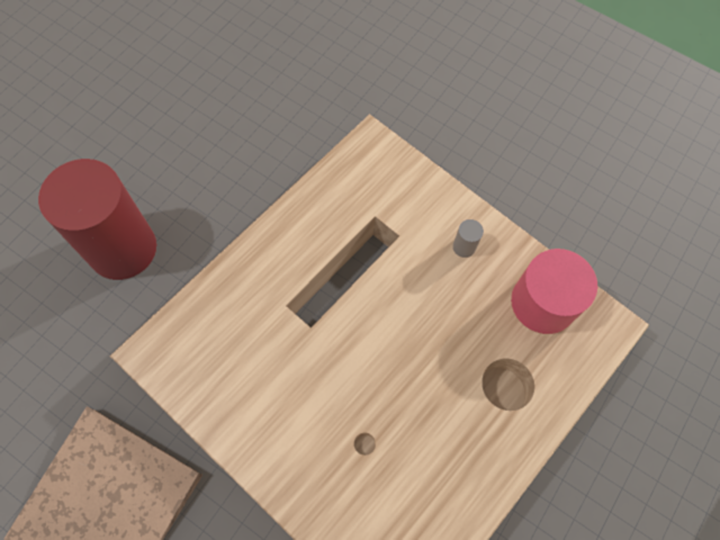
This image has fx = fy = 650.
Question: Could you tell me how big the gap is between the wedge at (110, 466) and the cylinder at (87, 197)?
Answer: ~5.9 cm

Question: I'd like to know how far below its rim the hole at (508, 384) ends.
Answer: ~1.6 cm

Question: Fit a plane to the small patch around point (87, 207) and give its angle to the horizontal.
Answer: ~0 degrees

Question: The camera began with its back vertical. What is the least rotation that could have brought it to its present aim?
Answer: ~68 degrees

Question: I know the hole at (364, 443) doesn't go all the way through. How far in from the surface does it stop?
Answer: ~0.6 cm

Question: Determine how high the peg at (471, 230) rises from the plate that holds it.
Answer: ~1.7 cm

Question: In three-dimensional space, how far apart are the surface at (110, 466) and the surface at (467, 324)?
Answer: ~15.5 cm

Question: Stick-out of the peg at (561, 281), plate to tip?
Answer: ~2.5 cm

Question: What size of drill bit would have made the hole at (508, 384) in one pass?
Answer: ~2.1 cm

